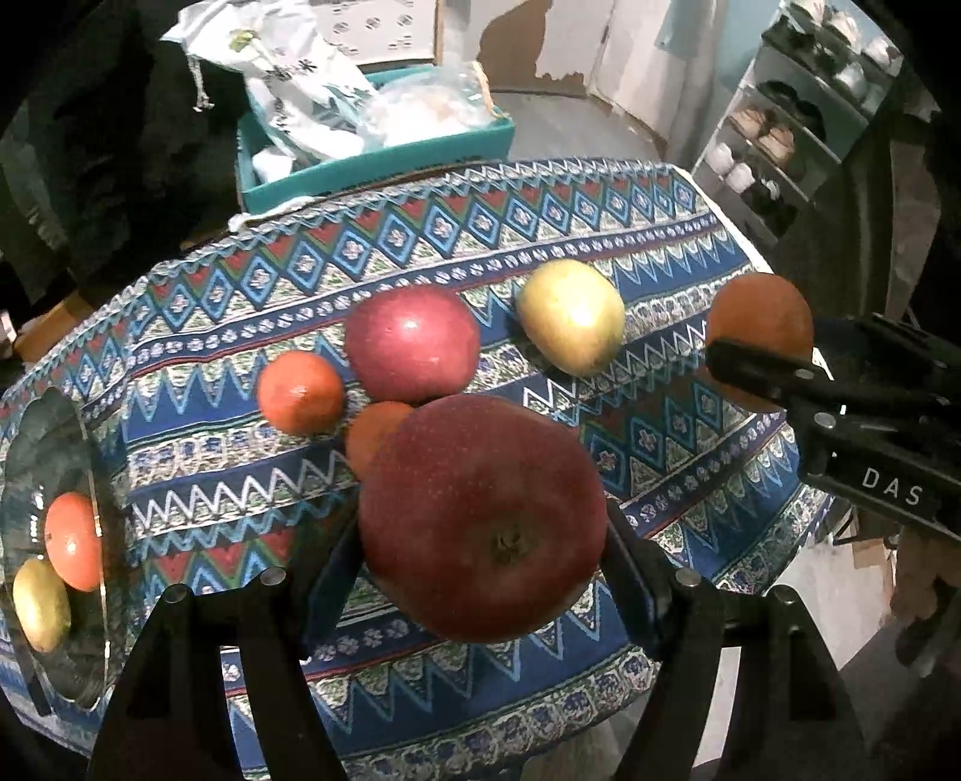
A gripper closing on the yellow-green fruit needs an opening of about 7 centimeters.
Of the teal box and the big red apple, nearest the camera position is the big red apple.
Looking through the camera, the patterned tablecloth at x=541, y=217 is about 29 centimeters away.
